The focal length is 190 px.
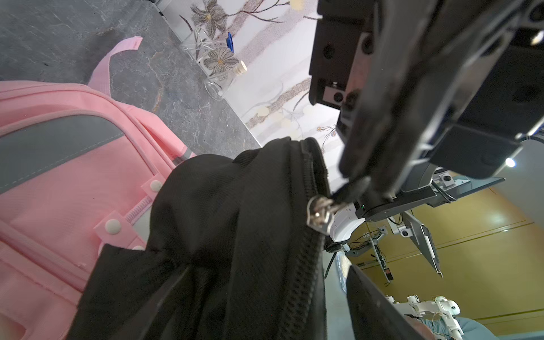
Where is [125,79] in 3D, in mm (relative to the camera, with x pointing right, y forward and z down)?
(-243, 307, -133)

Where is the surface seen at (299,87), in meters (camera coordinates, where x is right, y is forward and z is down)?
(0.081, 0.655, -0.260)

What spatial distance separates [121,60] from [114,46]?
0.026 metres

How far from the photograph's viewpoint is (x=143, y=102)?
12.55 inches

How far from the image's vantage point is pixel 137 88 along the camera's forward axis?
322 mm

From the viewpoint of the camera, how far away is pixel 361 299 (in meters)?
0.077

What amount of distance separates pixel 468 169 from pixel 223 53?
655 millimetres

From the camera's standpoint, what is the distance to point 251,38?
570 mm

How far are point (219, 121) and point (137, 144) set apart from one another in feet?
1.029

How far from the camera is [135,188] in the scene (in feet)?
0.642

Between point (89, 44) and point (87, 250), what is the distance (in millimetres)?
293

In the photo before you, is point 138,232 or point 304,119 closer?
point 138,232

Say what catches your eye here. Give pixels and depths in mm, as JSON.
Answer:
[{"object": "pink backpack", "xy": [73, 182], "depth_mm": 154}]

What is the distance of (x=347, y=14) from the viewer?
0.091 meters

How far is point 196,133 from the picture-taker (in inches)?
16.13

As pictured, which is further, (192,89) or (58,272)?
(192,89)

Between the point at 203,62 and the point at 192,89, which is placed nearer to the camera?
the point at 192,89

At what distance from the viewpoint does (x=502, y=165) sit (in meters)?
0.079
